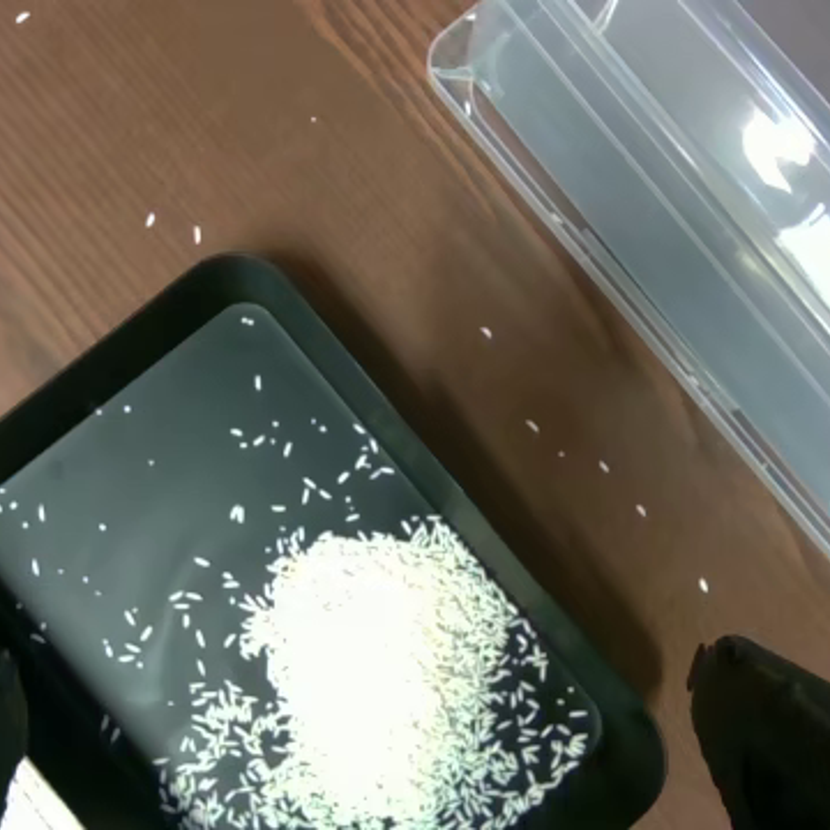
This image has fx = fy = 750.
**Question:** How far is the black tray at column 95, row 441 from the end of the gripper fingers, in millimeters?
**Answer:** Approx. 252mm.

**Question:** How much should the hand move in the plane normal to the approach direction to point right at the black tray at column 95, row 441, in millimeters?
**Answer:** Left by 110mm / down by 79mm.

